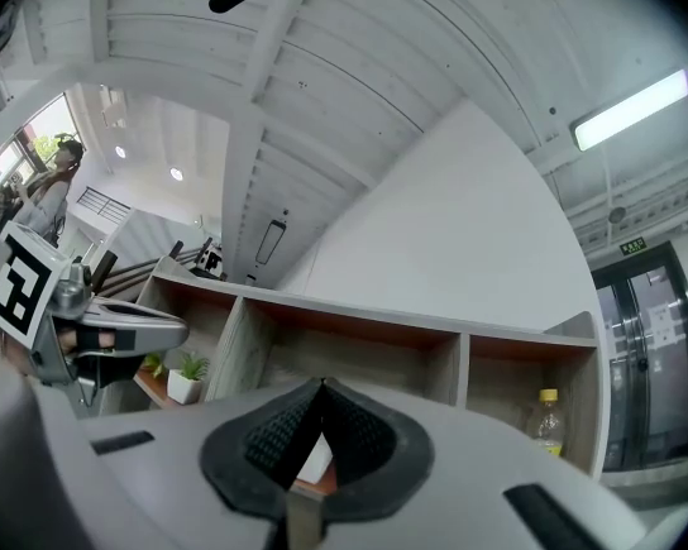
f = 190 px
What distance is point (300, 201) from the camera at in cm? Answer in a sentence. The camera is separated from point (300, 201) by 214 cm.
What's the depth of point (176, 238) in this frame in cm? Answer in a sentence. The image puts point (176, 238) at a depth of 375 cm.
Please report the distance between the lens and point (426, 387). Report lengths in cm. Answer in a sentence. In camera coordinates, point (426, 387) has a depth of 27 cm.
Which of point (214, 368) and point (238, 199) is at the greater distance from the camera? Answer in a sentence. In terms of distance to the camera, between point (214, 368) and point (238, 199) the larger belongs to point (238, 199).
